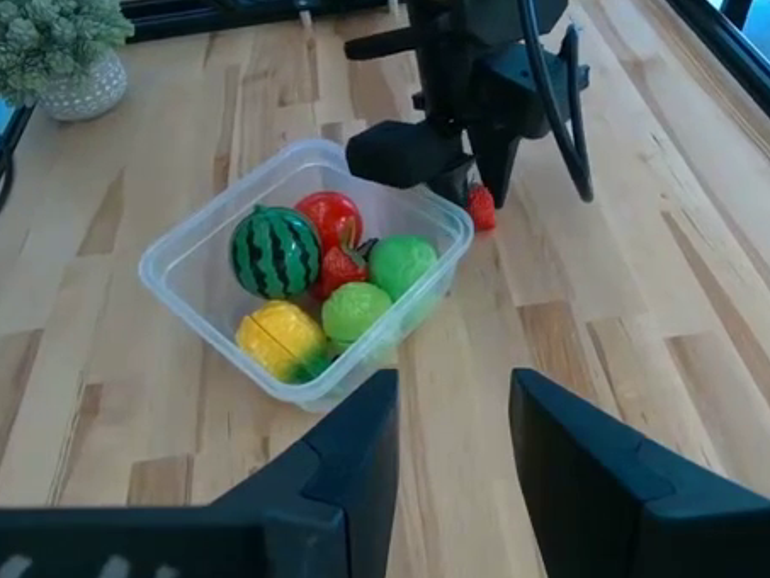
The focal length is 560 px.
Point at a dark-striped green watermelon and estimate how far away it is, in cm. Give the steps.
Location: (276, 242)
Opposite edges: (276, 208), (276, 298)
Size in the image = 298 - 208 = 90 px
Real size ~ 6.0 cm
Distance from the camera = focal length * real size / size in the image = 560 * 6.0 / 90 = 37.3 cm
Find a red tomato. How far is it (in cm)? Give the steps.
Location: (328, 209)
Opposite edges: (318, 229), (355, 206)
Size in the image = sqrt((355 - 318)**2 + (229 - 206)**2) = 44 px
Real size ~ 3.2 cm
Distance from the camera = focal length * real size / size in the image = 560 * 3.2 / 44 = 40.7 cm
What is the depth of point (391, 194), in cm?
41.0
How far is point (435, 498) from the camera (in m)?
0.329
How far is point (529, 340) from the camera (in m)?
0.388
